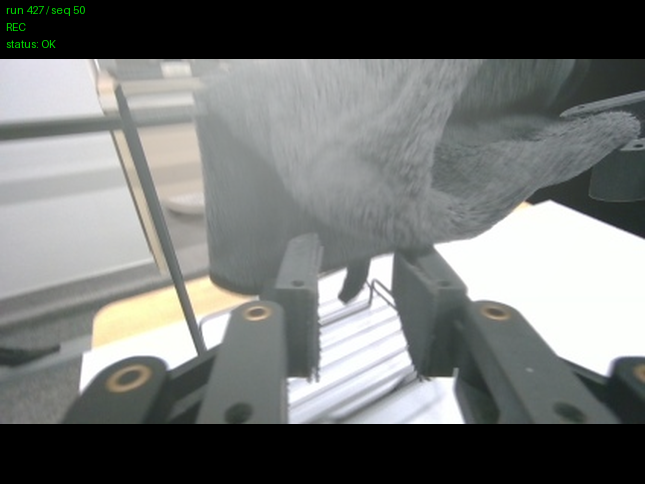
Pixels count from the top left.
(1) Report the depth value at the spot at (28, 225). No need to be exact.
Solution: The depth is 109 cm.
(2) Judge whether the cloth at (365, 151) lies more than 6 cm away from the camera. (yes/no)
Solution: yes
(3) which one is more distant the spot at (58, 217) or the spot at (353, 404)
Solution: I think the spot at (58, 217).
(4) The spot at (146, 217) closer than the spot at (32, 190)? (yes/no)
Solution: no
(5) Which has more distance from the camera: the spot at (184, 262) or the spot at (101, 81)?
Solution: the spot at (184, 262)
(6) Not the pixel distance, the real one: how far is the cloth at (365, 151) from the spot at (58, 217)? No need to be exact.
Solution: Approximately 138 cm.
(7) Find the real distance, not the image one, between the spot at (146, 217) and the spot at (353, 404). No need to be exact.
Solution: 124 cm or so.
